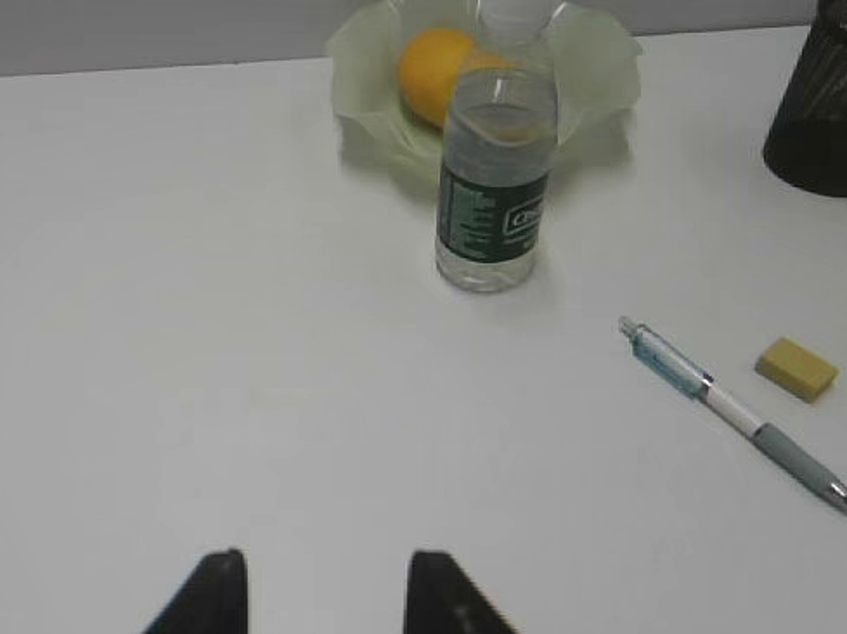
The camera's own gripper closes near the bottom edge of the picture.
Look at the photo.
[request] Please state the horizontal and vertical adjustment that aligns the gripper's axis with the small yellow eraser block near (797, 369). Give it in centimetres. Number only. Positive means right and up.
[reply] (24.8, -7.8)
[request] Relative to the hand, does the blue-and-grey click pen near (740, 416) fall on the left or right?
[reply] right
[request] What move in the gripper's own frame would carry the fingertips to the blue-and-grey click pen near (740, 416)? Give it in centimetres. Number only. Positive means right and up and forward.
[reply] (21.1, -9.4, 29.2)
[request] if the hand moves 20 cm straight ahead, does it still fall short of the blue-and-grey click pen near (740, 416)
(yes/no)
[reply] Yes.
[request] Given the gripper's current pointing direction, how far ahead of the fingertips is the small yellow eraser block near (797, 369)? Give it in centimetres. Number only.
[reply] 31.4
